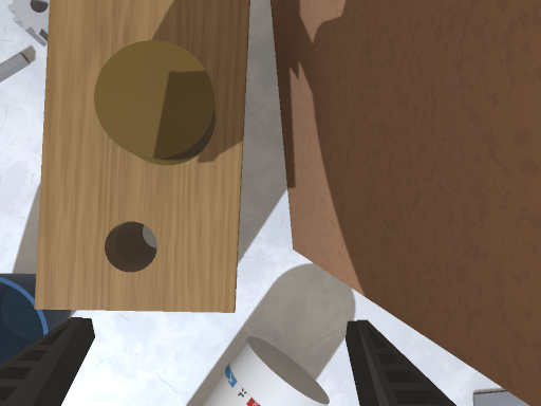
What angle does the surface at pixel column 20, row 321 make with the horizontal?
approximately 0°
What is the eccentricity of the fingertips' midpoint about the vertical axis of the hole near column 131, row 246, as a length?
approximately 0.036 metres
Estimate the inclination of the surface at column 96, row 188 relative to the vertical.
approximately 90°
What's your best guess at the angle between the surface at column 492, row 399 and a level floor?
approximately 1°
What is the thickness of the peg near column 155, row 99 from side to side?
approximately 0.036 metres
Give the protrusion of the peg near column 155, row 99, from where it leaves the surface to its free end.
approximately 0.028 metres
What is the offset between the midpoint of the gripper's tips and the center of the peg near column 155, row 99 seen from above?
approximately 0.066 metres
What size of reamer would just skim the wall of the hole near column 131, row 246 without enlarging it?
approximately 0.019 metres
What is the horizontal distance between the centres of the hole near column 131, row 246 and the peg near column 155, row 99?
approximately 0.049 metres
